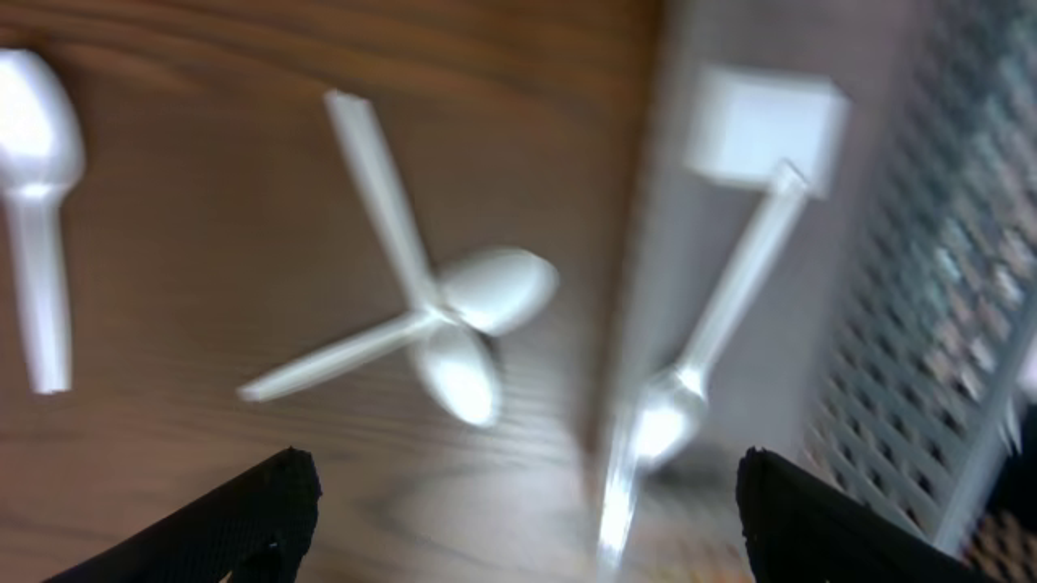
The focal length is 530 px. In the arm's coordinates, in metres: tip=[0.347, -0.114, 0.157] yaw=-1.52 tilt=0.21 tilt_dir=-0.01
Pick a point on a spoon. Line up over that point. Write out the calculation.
Spoon: at (41, 144)
Spot straight below the gripper: (516, 275)
Offset right in the picture ~ -0.212 m
Offset up in the picture ~ 0.059 m
Picture right, in the arm's axes = (cos(yaw), sin(yaw)) = (cos(-1.52), sin(-1.52)) = (0.051, -0.999)
Picture up, in the arm's axes = (-sin(yaw), cos(yaw)) = (0.999, 0.051)
Move = offset right * picture right + offset up * picture up = -0.212 * (0.051, -0.999) + 0.059 * (0.999, 0.051) = (0.048, 0.215) m
New position = tip + move = (0.347, -0.114) + (0.048, 0.215) = (0.395, 0.101) m
Distance to move = sqrt(0.048**2 + 0.215**2) = 0.220 m
Lined up before the move (within 0.02 m)? 0.220 >= 0.02, so no
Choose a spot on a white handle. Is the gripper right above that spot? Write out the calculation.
White handle: at (34, 225)
Spot straight below the gripper: (516, 275)
Offset right in the picture ~ -0.234 m
Offset up in the picture ~ 0.022 m
Picture right, in the arm's axes = (cos(yaw), sin(yaw)) = (cos(-1.52), sin(-1.52)) = (0.051, -0.999)
Picture up, in the arm's axes = (-sin(yaw), cos(yaw)) = (0.999, 0.051)
Move = offset right * picture right + offset up * picture up = -0.234 * (0.051, -0.999) + 0.022 * (0.999, 0.051) = (0.010, 0.235) m
New position = tip + move = (0.347, -0.114) + (0.010, 0.235) = (0.357, 0.121) m
Distance to move = sqrt(0.010**2 + 0.235**2) = 0.235 m
Lined up (within 0.02 m)? 0.235 >= 0.02, so no
